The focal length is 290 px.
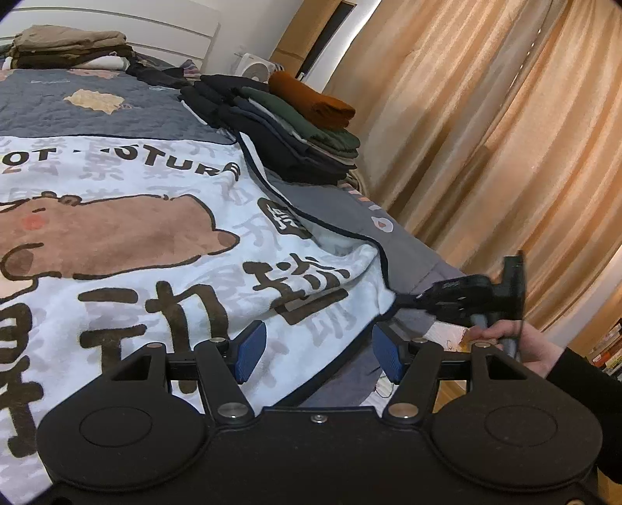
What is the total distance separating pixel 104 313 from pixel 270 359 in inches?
6.45

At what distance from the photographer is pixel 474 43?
42.19 inches

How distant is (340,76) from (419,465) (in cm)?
197.9

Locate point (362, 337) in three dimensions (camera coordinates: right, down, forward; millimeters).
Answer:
(55, 105, 362)

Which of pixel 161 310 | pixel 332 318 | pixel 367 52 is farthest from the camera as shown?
pixel 367 52

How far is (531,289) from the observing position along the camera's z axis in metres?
1.11

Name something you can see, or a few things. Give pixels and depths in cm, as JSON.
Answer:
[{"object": "grey quilt", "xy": [101, 113], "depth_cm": 53.0}, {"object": "towel", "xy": [156, 249], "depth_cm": 29.5}]

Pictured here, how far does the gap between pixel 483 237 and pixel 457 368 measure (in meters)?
1.36

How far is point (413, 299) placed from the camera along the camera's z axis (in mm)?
396

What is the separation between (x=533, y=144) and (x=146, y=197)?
147.1cm

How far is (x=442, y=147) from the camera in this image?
1261 mm

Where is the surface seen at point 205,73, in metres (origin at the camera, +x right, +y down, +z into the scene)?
(-0.787, -1.260, 1.604)

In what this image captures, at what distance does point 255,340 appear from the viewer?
11.8 cm

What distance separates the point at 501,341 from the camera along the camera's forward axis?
309mm

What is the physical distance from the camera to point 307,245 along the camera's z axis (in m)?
0.46

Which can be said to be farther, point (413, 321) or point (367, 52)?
point (367, 52)

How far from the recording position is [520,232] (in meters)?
1.10

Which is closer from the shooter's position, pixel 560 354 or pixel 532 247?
pixel 560 354
